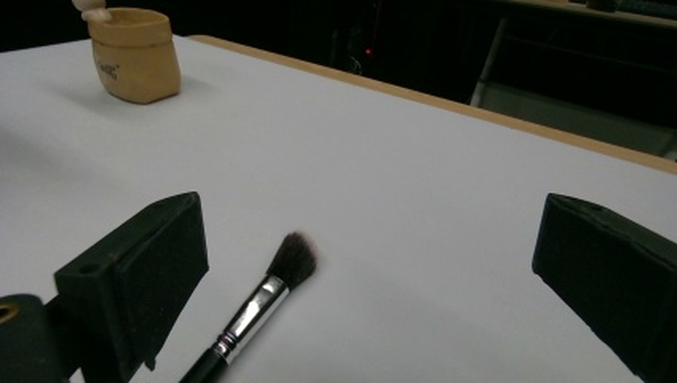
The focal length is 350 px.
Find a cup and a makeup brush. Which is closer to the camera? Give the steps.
Cup: at (133, 45), depth ~ 32.6 cm
Makeup brush: at (292, 265), depth ~ 18.5 cm
Comparison: 18.5 < 32.6
Answer: makeup brush
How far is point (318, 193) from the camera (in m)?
0.26
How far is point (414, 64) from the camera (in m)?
1.65
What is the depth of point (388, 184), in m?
0.28
